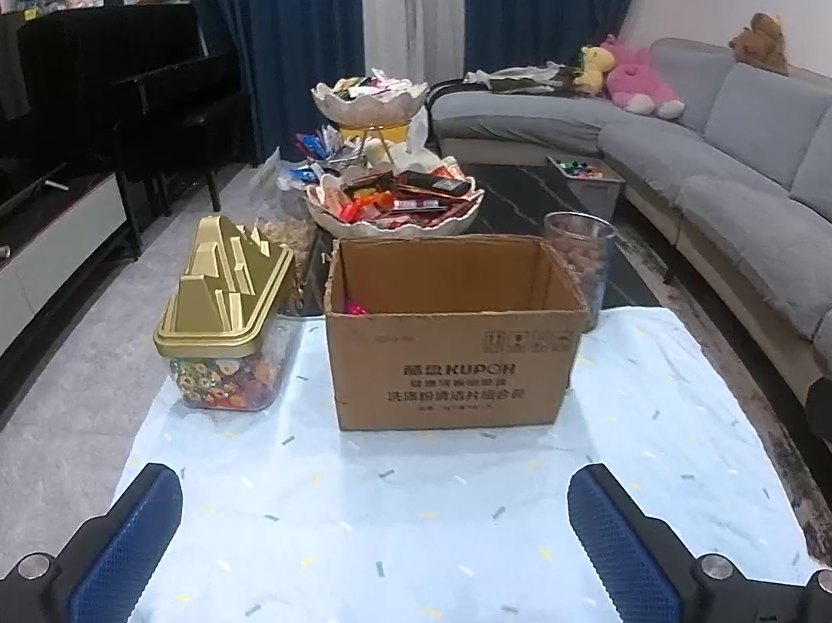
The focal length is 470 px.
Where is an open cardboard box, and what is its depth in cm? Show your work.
Location: (449, 340)
Opposite edges: (327, 342), (595, 315)
Size in the image = sqrt((595 - 327)**2 + (342 - 315)**2) = 269 px
True size ~ 23.8 cm
Distance from the camera = focal length * true size / size in the image = 470 * 23.8 / 269 = 41.6 cm
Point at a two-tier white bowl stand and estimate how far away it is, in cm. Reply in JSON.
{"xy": [396, 202], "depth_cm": 68.0}
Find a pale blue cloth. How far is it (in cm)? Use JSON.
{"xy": [420, 547], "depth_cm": 37.5}
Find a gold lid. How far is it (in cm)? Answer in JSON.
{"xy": [227, 319], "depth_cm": 46.2}
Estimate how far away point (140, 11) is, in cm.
167.6
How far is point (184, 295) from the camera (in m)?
0.451
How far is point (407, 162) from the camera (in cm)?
94.2
